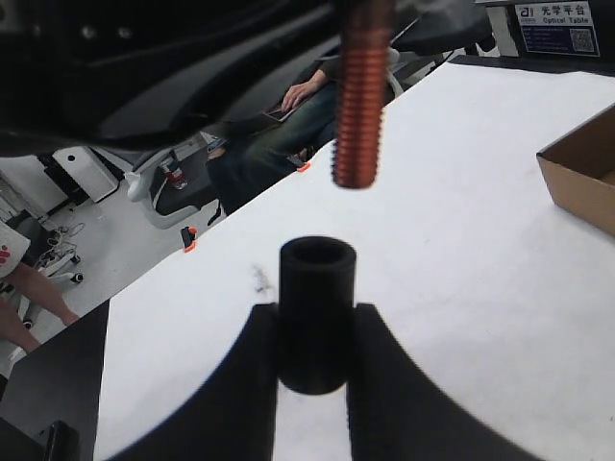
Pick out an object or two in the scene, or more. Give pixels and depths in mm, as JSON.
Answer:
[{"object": "box", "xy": [584, 178], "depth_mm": 311}, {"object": "black sleeve", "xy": [317, 311], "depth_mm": 101}]

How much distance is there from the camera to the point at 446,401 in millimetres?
77

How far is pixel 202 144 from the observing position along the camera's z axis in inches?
87.76

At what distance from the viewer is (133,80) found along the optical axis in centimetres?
9.4

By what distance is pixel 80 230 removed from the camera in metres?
3.669

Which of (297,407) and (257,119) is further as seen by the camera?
(257,119)

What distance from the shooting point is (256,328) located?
0.323 ft

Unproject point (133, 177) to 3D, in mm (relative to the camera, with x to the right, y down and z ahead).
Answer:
(-677, -124, 1769)

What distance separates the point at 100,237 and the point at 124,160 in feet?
5.676

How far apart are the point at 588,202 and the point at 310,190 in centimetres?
35.2

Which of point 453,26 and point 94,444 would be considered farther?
point 453,26

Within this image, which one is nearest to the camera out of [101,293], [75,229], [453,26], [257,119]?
[257,119]

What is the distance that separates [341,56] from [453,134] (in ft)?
1.604

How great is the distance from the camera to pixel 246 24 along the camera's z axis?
0.084m

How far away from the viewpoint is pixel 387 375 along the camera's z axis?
0.084m

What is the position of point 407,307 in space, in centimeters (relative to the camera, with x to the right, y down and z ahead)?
(7.3, 7.6, 36.7)

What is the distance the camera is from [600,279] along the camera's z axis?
0.997 feet

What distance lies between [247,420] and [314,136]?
1456mm
